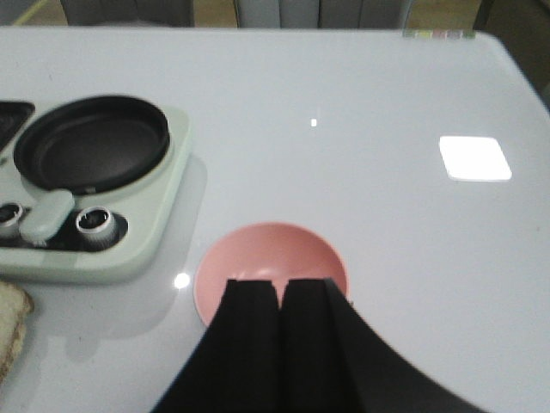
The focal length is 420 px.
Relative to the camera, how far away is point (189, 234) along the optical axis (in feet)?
1.571

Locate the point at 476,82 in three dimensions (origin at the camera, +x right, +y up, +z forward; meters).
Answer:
(0.330, 0.184, 0.689)

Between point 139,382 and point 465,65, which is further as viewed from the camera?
point 465,65

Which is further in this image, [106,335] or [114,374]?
[106,335]

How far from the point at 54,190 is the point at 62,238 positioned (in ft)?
0.208

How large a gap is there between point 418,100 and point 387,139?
0.378ft

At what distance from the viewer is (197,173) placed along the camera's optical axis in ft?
1.796

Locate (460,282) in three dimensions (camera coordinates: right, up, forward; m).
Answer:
(0.191, -0.087, 0.434)

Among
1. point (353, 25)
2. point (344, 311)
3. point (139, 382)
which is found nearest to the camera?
point (344, 311)

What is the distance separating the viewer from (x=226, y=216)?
496mm

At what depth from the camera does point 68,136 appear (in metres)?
0.510

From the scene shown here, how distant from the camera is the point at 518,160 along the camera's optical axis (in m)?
0.559

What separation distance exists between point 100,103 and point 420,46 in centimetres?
56.6

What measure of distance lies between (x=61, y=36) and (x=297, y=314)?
0.896m

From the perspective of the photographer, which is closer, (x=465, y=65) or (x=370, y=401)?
(x=370, y=401)

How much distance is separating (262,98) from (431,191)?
0.964 feet

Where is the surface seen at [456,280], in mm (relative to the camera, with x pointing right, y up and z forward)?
(188, -85, 435)

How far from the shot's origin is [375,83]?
0.692 meters

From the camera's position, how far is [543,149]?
22.57 inches

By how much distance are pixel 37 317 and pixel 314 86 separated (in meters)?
0.499

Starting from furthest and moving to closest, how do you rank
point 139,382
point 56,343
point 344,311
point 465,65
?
point 465,65 → point 56,343 → point 139,382 → point 344,311

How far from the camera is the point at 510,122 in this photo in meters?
0.614

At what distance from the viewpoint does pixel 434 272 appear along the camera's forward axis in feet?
1.450
